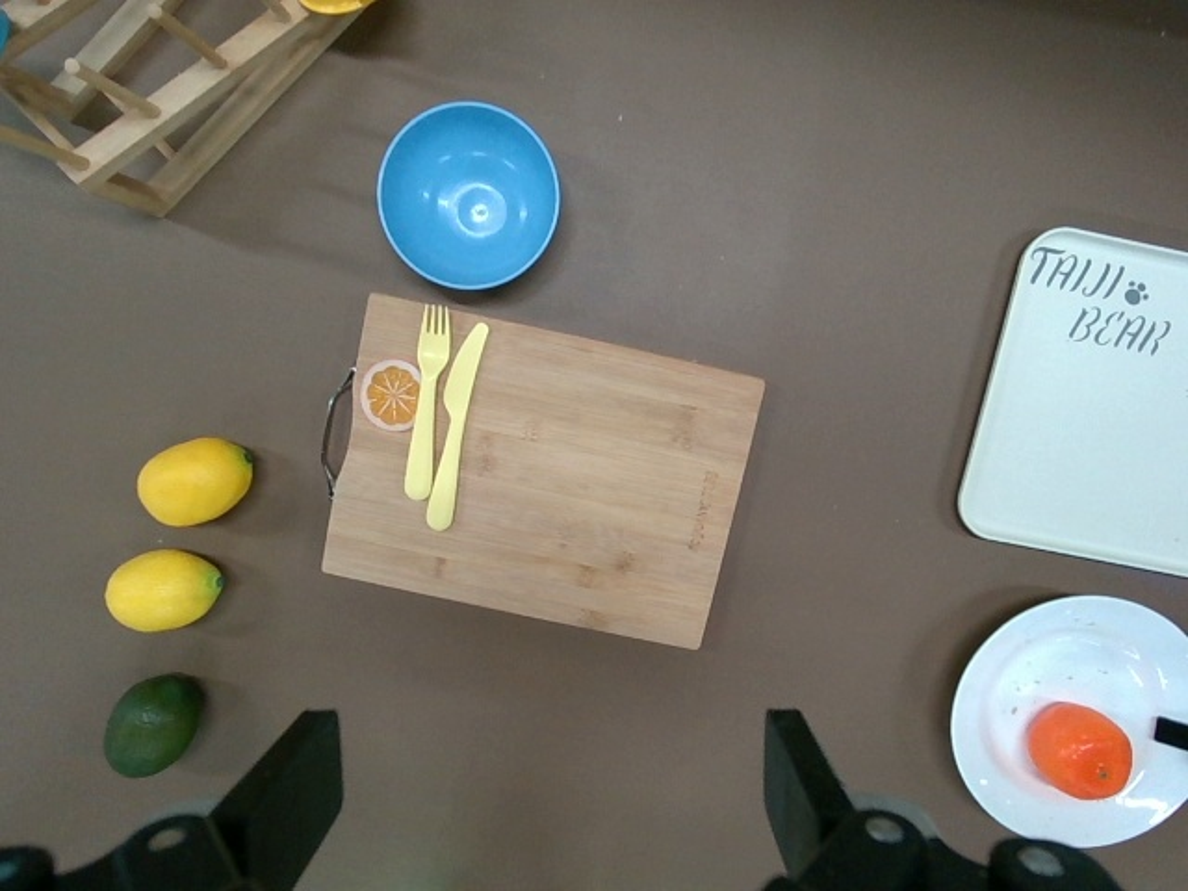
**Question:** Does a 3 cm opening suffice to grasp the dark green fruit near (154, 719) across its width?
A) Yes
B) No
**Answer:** B)

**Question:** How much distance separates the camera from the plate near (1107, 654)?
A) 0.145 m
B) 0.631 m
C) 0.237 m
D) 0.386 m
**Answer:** B)

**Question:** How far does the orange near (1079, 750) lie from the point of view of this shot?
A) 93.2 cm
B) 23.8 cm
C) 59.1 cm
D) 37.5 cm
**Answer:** C)

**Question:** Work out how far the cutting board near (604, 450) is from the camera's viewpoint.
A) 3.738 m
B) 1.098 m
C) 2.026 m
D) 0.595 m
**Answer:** D)

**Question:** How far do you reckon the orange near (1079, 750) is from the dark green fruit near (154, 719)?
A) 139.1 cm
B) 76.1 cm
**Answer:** B)

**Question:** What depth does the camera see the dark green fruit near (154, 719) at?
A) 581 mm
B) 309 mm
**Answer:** A)

